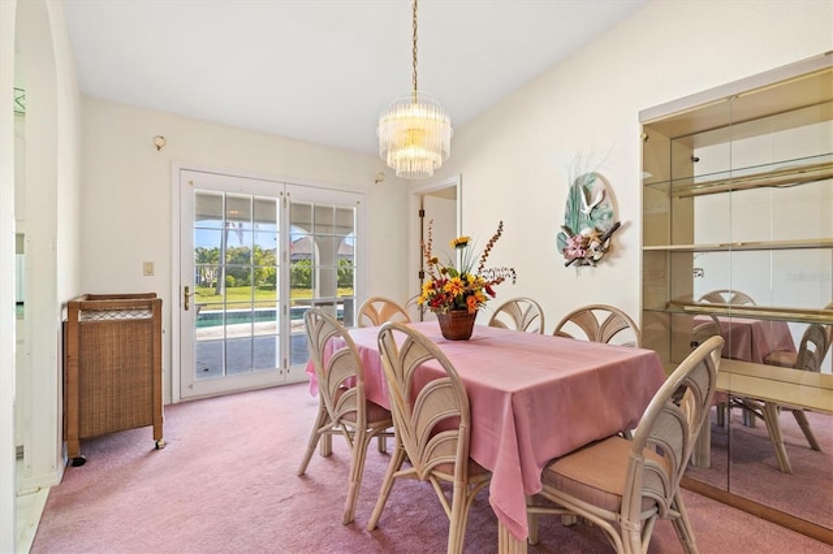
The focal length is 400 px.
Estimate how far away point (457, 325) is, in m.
2.211
